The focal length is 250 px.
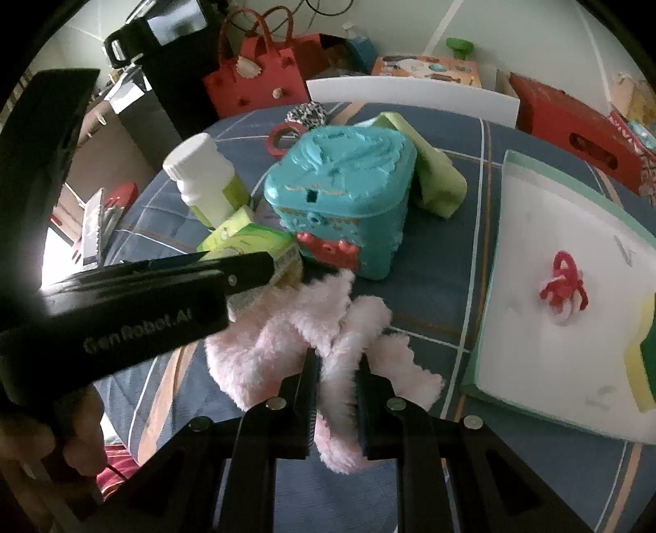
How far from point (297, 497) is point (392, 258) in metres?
0.173

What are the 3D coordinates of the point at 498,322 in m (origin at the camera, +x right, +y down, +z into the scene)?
(0.113, 0.022, 0.143)

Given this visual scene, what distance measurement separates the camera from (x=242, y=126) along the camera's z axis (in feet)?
1.234

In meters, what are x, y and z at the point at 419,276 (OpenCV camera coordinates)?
(0.063, -0.009, 0.174)

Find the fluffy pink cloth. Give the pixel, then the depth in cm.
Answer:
(287, 340), 12.5 cm

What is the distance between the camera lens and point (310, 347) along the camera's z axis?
12.2 centimetres

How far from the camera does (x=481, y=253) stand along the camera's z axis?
0.171 metres

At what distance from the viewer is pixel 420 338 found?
0.503 ft

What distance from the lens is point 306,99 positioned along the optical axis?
16.60 inches

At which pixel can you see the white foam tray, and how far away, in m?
[533,254], 0.156 m

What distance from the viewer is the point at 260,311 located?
15.2cm

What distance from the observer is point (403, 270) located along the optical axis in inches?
7.04

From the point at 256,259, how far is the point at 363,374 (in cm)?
7.7

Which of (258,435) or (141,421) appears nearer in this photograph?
(258,435)

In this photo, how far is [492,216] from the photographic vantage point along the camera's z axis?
0.605 feet

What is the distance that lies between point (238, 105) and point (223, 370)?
2.103ft

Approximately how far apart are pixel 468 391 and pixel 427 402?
0.046 m

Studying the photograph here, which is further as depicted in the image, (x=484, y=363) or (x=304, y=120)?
(x=304, y=120)

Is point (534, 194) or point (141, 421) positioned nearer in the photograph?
point (141, 421)
